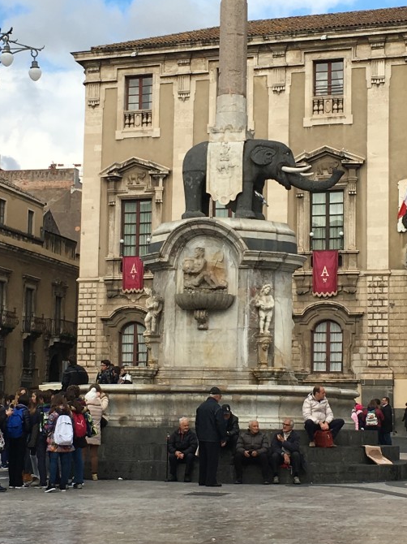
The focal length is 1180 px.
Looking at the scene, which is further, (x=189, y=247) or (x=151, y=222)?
(x=151, y=222)

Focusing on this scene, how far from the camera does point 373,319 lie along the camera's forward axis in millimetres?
40785

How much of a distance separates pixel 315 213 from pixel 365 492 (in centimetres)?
2670

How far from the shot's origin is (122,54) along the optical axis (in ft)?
147

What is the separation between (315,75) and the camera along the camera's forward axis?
140 feet

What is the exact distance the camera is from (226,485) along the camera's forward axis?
17.0m

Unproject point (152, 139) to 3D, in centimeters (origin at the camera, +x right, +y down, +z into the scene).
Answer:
(-193, -498, 4421)

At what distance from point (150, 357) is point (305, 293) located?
21494 millimetres

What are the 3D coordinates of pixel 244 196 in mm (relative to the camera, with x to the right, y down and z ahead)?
(725, -1344, 20866)

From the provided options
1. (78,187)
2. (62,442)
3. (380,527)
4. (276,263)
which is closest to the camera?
(380,527)

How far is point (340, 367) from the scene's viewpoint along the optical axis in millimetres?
40980

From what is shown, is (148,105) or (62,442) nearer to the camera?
(62,442)

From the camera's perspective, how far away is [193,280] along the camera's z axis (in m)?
19.8

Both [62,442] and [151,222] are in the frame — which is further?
[151,222]

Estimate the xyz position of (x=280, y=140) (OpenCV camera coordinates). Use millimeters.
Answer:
(2759, -4746, 42335)

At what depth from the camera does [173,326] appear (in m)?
20.2

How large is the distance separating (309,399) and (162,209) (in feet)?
84.8

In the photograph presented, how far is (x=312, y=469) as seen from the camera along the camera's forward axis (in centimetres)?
1752

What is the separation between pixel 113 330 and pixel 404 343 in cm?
1079

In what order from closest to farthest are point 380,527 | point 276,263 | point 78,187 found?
point 380,527, point 276,263, point 78,187

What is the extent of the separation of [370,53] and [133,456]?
26866 millimetres

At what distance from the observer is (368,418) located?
2790 cm

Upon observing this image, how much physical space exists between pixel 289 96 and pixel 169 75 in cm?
485
